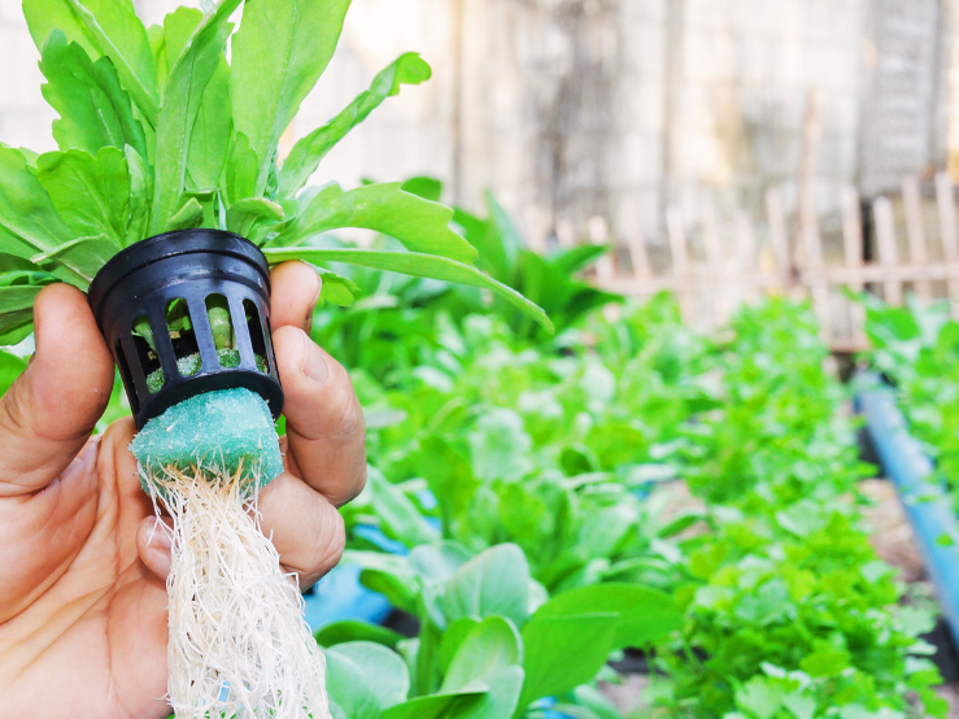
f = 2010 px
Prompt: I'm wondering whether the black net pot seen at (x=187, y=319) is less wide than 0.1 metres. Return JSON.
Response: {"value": true}

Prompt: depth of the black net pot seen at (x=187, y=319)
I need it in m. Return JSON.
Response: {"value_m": 0.555}

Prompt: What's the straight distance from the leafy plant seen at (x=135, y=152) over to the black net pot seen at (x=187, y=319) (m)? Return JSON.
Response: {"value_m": 0.065}

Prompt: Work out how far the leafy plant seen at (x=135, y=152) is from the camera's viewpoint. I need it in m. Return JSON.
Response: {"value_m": 0.591}

